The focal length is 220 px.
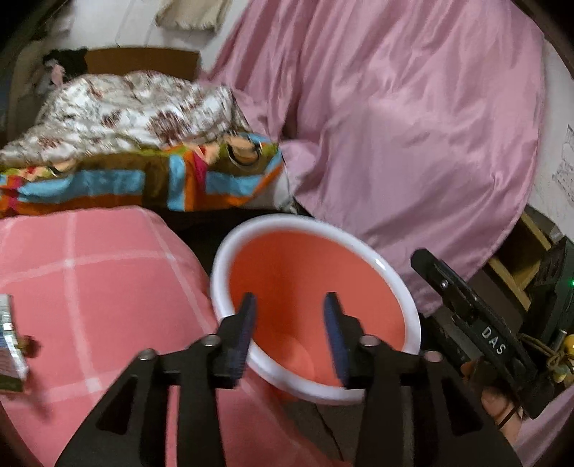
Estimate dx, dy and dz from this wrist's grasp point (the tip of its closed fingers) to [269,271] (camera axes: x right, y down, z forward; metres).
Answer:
(-0.031, 0.013, 0.227)

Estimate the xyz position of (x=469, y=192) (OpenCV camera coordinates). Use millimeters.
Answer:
(388, -106, 344)

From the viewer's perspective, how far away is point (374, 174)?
504 millimetres

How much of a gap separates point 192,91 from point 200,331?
4.759 feet

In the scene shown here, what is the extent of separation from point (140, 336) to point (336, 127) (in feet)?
2.019

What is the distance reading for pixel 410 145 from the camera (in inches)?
16.47

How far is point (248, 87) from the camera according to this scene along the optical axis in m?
1.208

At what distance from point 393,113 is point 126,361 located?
631mm

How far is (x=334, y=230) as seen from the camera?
1.233 ft

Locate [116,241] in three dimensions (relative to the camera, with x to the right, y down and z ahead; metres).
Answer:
(-0.170, 0.000, 0.169)

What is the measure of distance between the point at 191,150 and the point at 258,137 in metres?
0.359

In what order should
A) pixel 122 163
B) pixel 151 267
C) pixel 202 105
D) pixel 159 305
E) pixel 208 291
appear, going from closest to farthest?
1. pixel 159 305
2. pixel 151 267
3. pixel 208 291
4. pixel 122 163
5. pixel 202 105

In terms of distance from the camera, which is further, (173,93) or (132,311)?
(173,93)

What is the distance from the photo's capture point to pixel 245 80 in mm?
1185

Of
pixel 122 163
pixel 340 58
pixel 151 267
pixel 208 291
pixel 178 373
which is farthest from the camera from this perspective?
pixel 340 58

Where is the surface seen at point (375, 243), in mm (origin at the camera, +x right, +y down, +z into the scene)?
(229, 3, 546)

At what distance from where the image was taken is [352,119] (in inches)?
19.71

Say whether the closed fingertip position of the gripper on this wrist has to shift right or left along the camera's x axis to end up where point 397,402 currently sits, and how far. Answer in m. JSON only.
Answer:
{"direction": "right", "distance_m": 0.031}

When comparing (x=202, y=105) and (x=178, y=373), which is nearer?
(x=178, y=373)

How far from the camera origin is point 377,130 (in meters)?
0.465

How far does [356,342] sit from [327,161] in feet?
1.969

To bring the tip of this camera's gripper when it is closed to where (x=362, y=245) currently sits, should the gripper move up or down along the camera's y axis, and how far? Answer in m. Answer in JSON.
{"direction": "up", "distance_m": 0.030}

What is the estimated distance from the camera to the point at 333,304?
0.341ft

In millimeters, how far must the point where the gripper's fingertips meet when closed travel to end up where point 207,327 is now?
90

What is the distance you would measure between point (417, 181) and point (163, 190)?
62.3 centimetres

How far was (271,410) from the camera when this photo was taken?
14.0 cm
